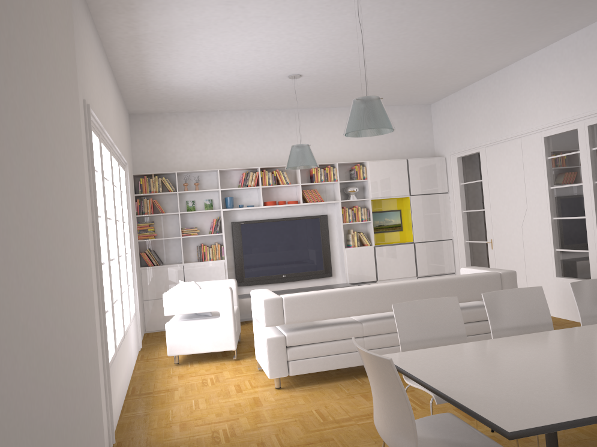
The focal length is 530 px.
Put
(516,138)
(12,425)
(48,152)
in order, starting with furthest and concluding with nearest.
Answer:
(516,138) > (48,152) > (12,425)

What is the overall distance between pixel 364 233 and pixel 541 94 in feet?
11.6

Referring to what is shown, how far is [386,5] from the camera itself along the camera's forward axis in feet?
16.4

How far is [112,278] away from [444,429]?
365 centimetres

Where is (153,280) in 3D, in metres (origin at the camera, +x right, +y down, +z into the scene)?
(-2.26, 0.88, 8.28)

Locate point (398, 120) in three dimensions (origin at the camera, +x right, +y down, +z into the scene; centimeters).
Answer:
(183, -189, 968)

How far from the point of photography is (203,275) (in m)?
8.46

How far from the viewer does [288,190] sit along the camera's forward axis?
9.10 m

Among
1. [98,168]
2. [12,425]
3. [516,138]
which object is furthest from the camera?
[516,138]

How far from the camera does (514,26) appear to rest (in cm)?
589

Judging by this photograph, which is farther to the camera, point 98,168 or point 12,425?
point 98,168

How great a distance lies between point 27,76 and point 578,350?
2.82 metres

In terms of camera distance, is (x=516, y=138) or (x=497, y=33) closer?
(x=497, y=33)

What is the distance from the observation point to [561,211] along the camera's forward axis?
22.4 feet

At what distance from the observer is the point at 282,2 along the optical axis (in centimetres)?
474

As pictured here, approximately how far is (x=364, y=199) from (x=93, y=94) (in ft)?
18.2

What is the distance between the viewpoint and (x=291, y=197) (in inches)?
359

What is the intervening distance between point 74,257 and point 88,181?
1.87 meters

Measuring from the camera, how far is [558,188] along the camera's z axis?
684 cm

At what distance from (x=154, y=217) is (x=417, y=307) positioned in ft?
19.5

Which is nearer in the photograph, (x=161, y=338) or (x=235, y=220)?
(x=161, y=338)

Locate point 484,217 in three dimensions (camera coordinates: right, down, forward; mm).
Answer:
(3441, -106, 9861)

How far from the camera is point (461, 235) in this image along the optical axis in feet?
30.1
